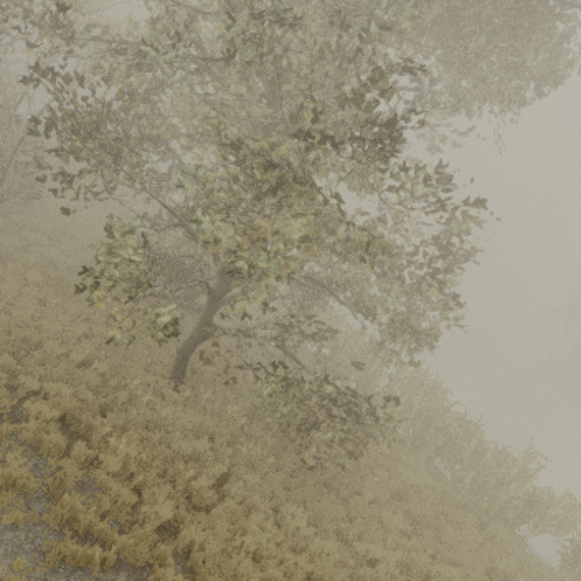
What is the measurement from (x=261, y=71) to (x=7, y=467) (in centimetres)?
775

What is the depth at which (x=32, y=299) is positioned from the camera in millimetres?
14716

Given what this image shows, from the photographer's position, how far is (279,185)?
315 inches

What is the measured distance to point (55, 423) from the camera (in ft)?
32.9

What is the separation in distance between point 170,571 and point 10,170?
1387cm

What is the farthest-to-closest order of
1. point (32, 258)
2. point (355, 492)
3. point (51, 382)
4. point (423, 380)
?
point (423, 380) > point (32, 258) > point (355, 492) > point (51, 382)

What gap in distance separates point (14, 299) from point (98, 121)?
6479mm

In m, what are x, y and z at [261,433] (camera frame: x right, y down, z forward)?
(-0.69, 3.61, 12.89)

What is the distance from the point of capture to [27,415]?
10540 mm

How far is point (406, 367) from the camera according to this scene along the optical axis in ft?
64.6

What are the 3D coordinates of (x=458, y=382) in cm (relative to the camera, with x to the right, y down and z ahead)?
(891, 494, 2693)

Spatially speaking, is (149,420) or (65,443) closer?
(65,443)

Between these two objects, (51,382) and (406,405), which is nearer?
(51,382)

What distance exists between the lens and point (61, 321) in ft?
47.1

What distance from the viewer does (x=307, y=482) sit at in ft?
38.1

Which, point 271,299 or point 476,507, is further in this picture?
point 271,299

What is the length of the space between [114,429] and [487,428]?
17474 mm

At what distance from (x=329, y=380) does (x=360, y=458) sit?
364 cm

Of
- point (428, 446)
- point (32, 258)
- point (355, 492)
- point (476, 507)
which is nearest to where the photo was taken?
point (355, 492)

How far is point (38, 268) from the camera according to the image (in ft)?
54.4

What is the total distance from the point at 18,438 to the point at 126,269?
3.52 m
